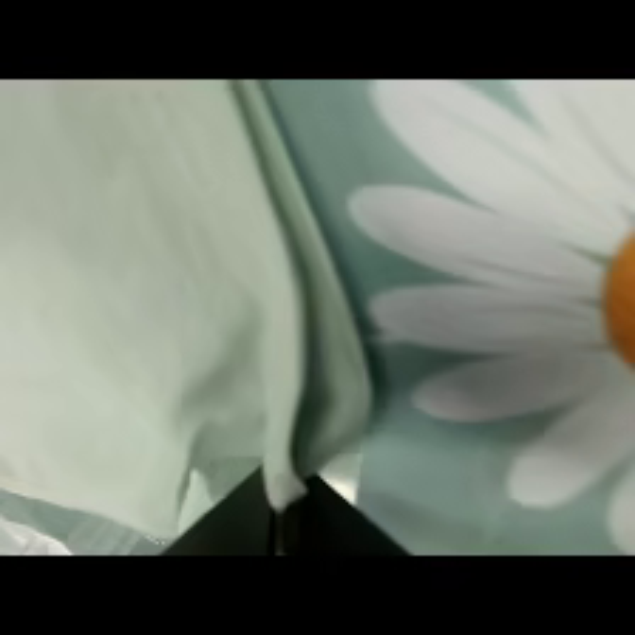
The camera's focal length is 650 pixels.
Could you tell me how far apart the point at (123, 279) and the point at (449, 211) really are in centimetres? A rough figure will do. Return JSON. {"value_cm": 7}
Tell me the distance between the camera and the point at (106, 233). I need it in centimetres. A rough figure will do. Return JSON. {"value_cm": 14}
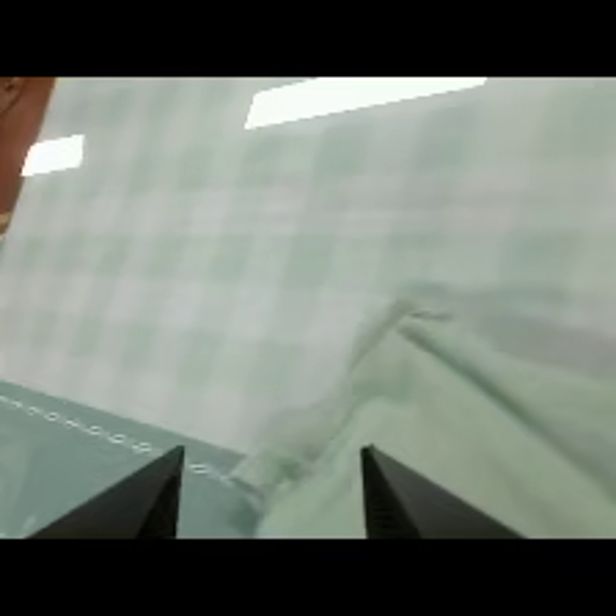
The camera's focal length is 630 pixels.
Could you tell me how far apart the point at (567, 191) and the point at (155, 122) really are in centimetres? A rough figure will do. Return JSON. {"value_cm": 42}
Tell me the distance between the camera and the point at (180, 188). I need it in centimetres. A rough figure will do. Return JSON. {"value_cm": 56}
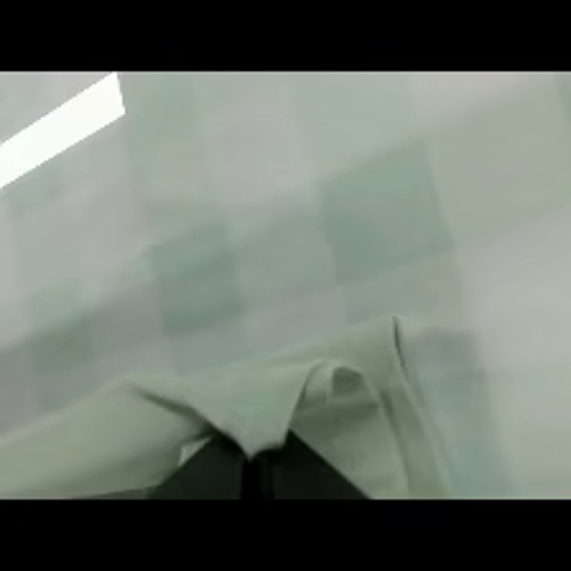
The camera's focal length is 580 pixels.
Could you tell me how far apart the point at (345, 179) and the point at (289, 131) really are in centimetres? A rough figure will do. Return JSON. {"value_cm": 3}
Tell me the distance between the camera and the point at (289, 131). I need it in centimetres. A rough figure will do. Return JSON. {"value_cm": 20}
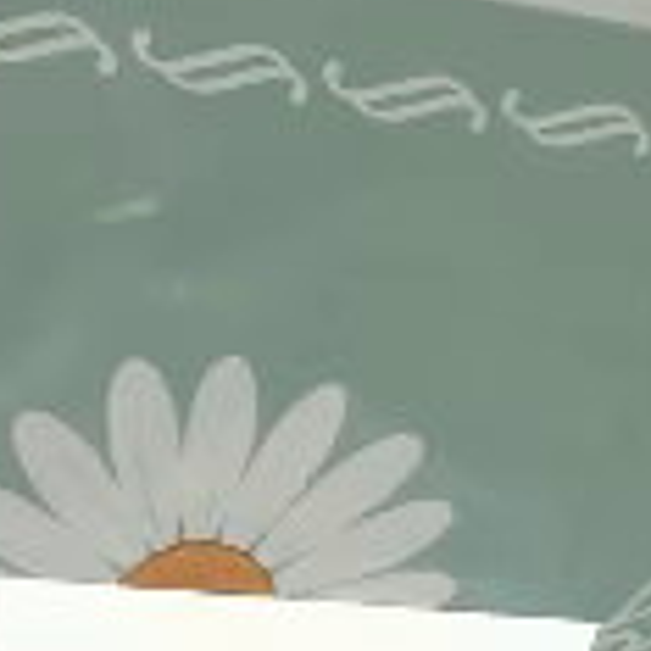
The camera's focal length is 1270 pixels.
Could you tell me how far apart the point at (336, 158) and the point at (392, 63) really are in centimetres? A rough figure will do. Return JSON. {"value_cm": 2}
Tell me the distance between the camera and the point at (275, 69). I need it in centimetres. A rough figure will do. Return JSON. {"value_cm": 23}
